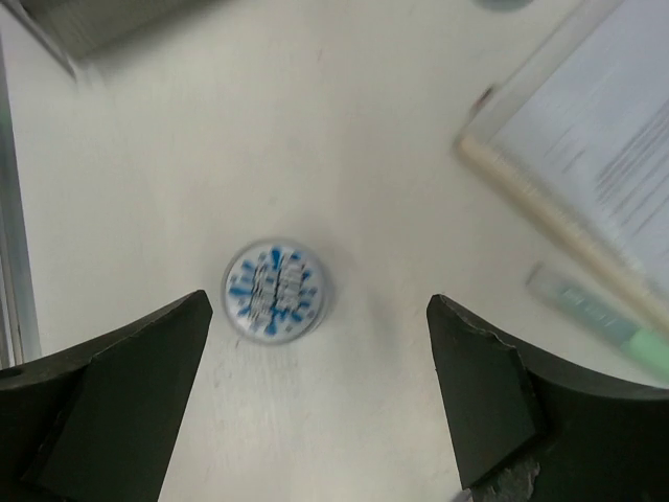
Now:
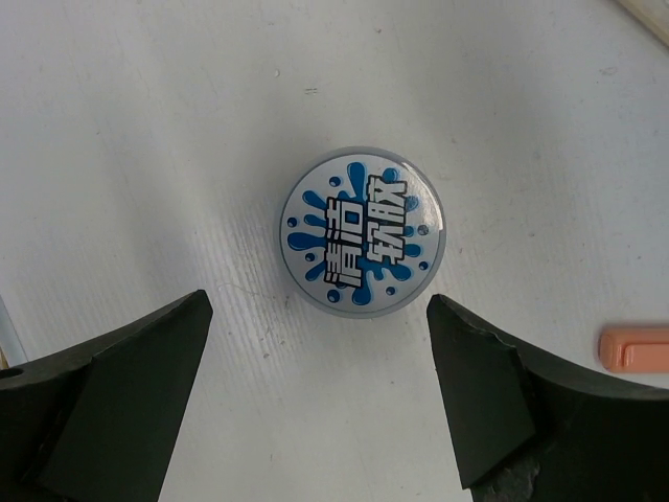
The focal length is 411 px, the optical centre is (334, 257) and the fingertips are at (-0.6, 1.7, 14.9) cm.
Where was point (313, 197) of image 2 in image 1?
[247, 265]
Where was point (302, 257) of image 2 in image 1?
[236, 303]
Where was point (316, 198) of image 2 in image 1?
[249, 266]
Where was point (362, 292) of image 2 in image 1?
[270, 328]
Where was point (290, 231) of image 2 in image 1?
[231, 286]
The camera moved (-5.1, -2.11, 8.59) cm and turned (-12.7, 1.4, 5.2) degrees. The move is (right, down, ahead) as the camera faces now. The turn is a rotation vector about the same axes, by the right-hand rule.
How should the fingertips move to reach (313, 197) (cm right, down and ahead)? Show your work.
In image 1: (247, 265)
Lens distortion: small
Corrected for the turn = (247, 265) rotated by (12.7, -1.4, -5.2) degrees = (232, 181)
Shift in x = 232 - 313 = -81 px
Pixels from centre = 232 - 334 = -102 px
Depth = (focal length · move right - pixels from centre · move ahead) / shift = (411 · (-5.1) - (-102) · 8.59) / (-81) = (-2096.1 - (-876.18)) / (-81) = -1219.92 / (-81) = 15.1 cm
Right of the camera = (x - centre x) · depth / focal length = (313 - 334) · 15.1 / 411 = -0.8 cm
Down from the camera = (y - centre y) · depth / focal length = (197 - 257) · 15.1 / 411 = -2.2 cm
Offset = (right, down, depth) - fingertips = (-0.8, -2.2, 15.1) - (-0.6, 1.7, 14.9) = (-0.2, -3.9, 0.2) cm
Between the fingers? no
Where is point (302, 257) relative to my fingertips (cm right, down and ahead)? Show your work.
In image 1: (236, 303)
Lens distortion: small
Corrected for the turn = (236, 303) rotated by (12.7, -1.4, -5.2) degrees = (226, 221)
Shift in x = 226 - 302 = -76 px
Pixels from centre = 226 - 334 = -108 px
Depth = (focal length · move right - pixels from centre · move ahead) / shift = (411 · (-5.1) - (-108) · 8.59) / (-76) = (-2096.1 - (-927.72)) / (-76) = -1168.38 / (-76) = 15.4 cm
Right of the camera = (x - centre x) · depth / focal length = (302 - 334) · 15.4 / 411 = -1.2 cm
Down from the camera = (y - centre y) · depth / focal length = (257 - 257) · 15.4 / 411 = 0.0 cm
Offset = (right, down, depth) - fingertips = (-1.2, 0.0, 15.4) - (-0.6, 1.7, 14.9) = (-0.6, -1.7, 0.5) cm
Between the fingers? no
